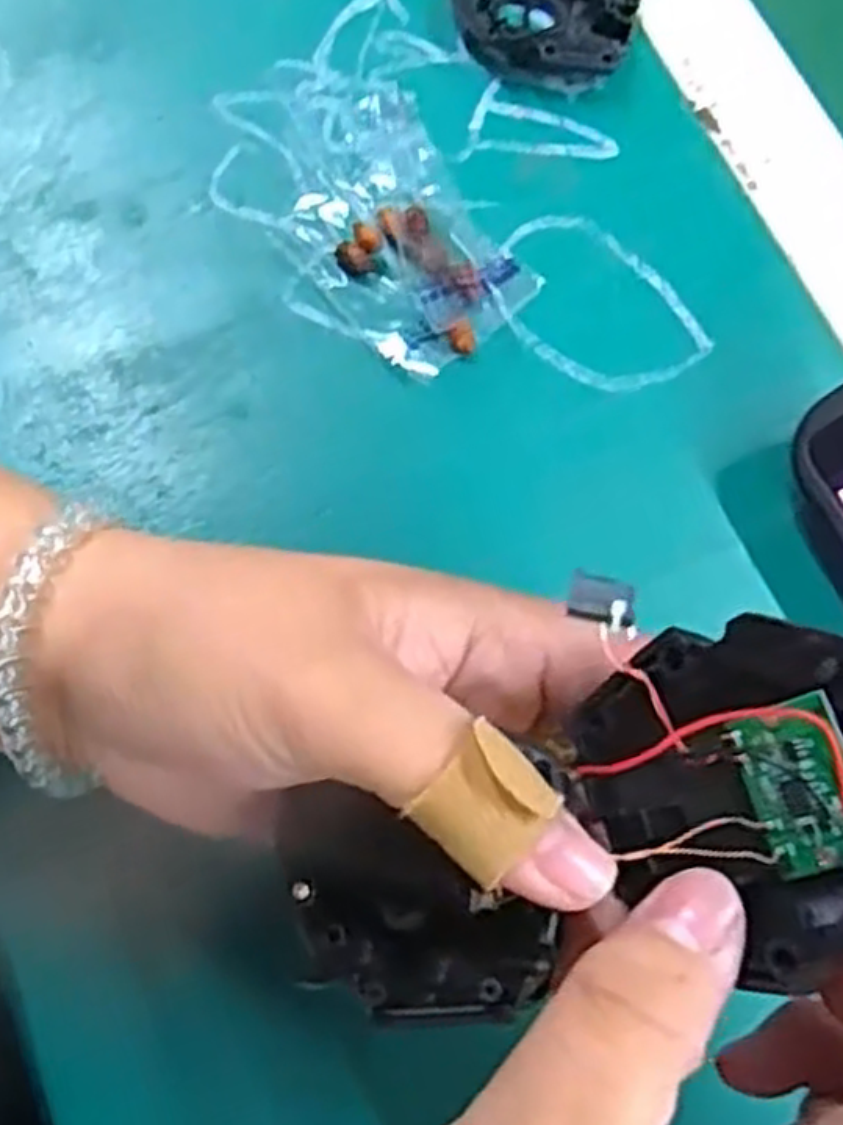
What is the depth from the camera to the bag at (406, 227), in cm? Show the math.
Edge pixels: (288, 96), (474, 356)
True size parallel to the image plane ≈ 10.3 cm
Apparent size = sqrt((474 - 288)^2 + (356 - 96)^2) = 320 px
Focal length ≈ 1040 px
Distance = focal length * true size / apparent size = 1040 * 10.3 / 320 = 33.5 cm
